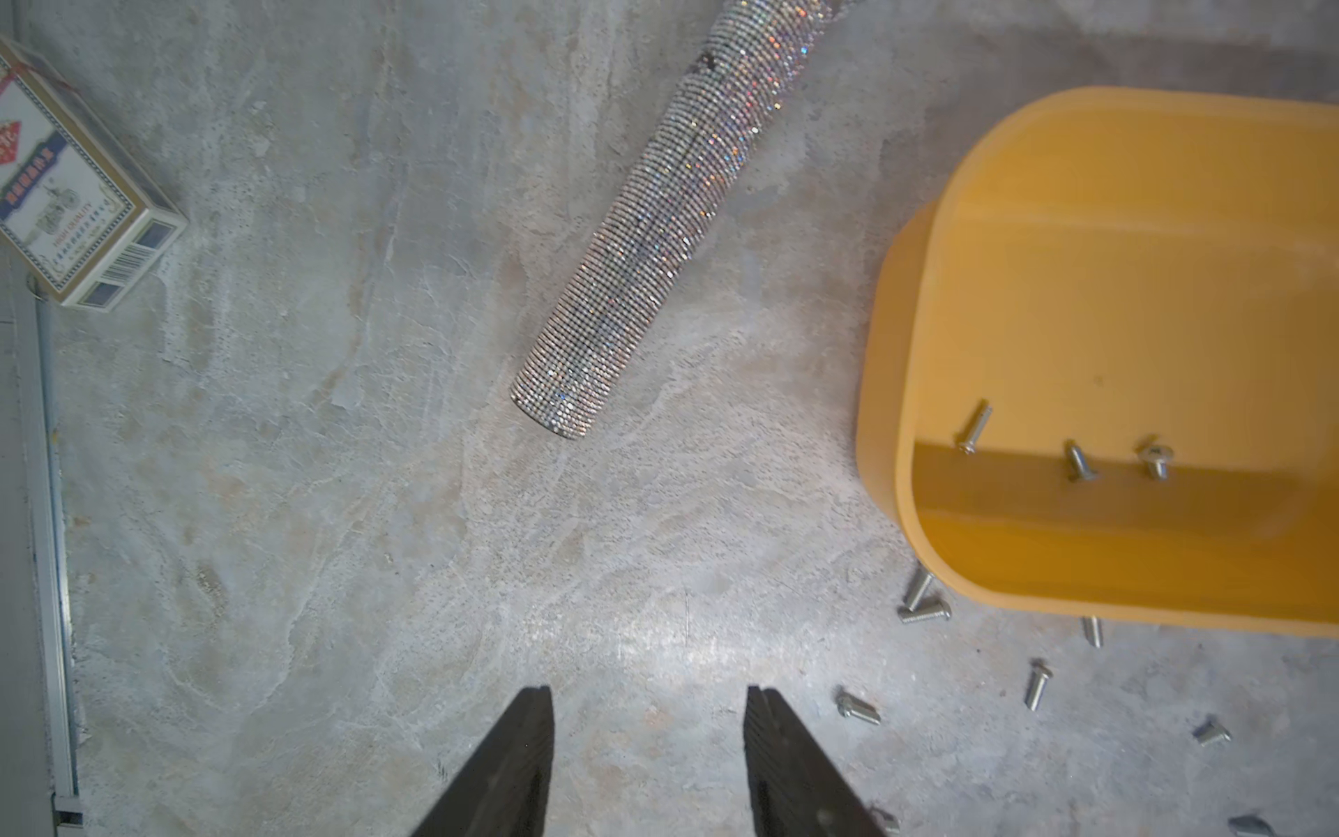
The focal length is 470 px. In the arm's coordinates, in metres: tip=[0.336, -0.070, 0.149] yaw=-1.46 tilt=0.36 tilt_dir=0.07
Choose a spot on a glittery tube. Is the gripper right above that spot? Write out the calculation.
Glittery tube: at (653, 217)
Going straight down, the gripper lands at: (647, 513)
Offset right in the picture ~ 0.002 m
Offset up in the picture ~ 0.119 m
Picture right, in the arm's axes = (cos(yaw), sin(yaw)) = (cos(-1.46), sin(-1.46)) = (0.111, -0.994)
Picture up, in the arm's axes = (-sin(yaw), cos(yaw)) = (0.994, 0.111)
Move = offset right * picture right + offset up * picture up = 0.002 * (0.111, -0.994) + 0.119 * (0.994, 0.111) = (0.119, 0.011) m
Target = tip + move = (0.336, -0.070) + (0.119, 0.011) = (0.455, -0.059) m
Length of the move = sqrt(0.119**2 + 0.011**2) = 0.120 m
Lined up (within 0.02 m)? 0.120 >= 0.02, so no
